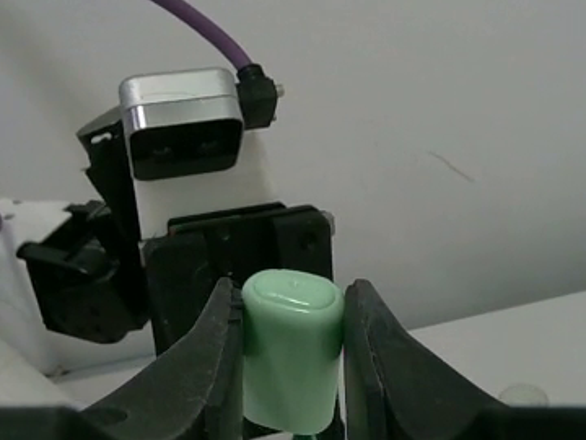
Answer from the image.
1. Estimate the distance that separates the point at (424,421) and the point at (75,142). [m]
0.767
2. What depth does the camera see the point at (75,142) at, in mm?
777
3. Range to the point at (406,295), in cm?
88.8
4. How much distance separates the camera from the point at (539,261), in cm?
86.0
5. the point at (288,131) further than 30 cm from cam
yes
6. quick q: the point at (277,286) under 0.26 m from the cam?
yes
